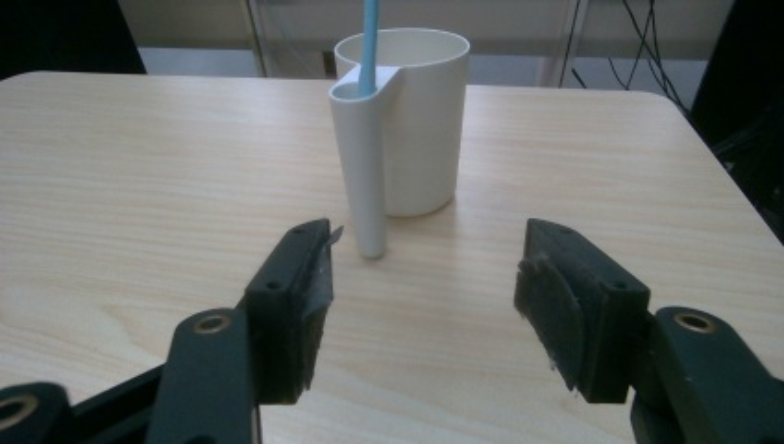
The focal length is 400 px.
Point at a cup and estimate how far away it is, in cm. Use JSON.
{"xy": [398, 126], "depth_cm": 21.3}
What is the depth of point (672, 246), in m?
0.231
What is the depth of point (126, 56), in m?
1.225
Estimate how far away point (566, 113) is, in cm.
36.9
